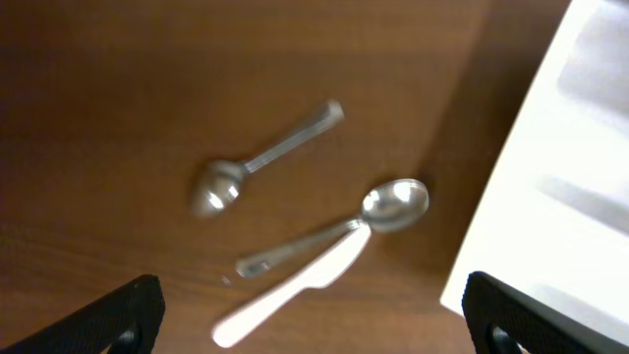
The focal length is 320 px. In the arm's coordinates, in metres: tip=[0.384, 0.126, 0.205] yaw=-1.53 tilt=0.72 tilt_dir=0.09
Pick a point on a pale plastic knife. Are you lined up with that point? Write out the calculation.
Pale plastic knife: pixel (321, 271)
Where the gripper would land, going straight down: (323, 272)
Gap right in the image: about -0.002 m
Gap up in the image: about 0.000 m
Image right, in the arm's axes = (cos(yaw), sin(yaw)) = (cos(-1.53), sin(-1.53)) = (0.041, -0.999)
Image up, in the arm's axes = (-sin(yaw), cos(yaw)) = (0.999, 0.041)
Move = gap right * image right + gap up * image up = -0.002 * (0.041, -0.999) + 0.000 * (0.999, 0.041) = (0.000, 0.002) m
Goal = tip + move = (0.384, 0.126) + (0.000, 0.002) = (0.384, 0.128) m
Length of the move = sqrt(0.000^2 + 0.002^2) = 0.002 m
Lined up (within 0.02 m)? 0.002 < 0.02, so yes
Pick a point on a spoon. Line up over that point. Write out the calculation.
Spoon: pixel (396, 202)
Where the gripper would land, going straight down: (323, 272)
Gap right in the image: about 0.071 m
Gap up in the image: about 0.067 m
Image right, in the arm's axes = (cos(yaw), sin(yaw)) = (cos(-1.53), sin(-1.53)) = (0.041, -0.999)
Image up, in the arm's axes = (-sin(yaw), cos(yaw)) = (0.999, 0.041)
Move = gap right * image right + gap up * image up = 0.071 * (0.041, -0.999) + 0.067 * (0.999, 0.041) = (0.070, -0.068) m
Goal = tip + move = (0.384, 0.126) + (0.070, -0.068) = (0.454, 0.058) m
Length of the move = sqrt(0.070^2 + (-0.068)^2) = 0.098 m
Lined up before the move (within 0.02 m)? 0.098 >= 0.02, so no
